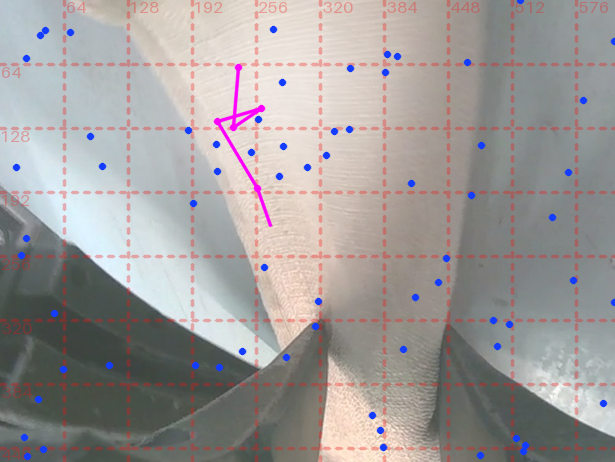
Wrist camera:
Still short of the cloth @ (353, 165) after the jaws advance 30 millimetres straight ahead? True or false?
false
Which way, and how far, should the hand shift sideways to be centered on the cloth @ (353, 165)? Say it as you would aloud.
left six millimetres
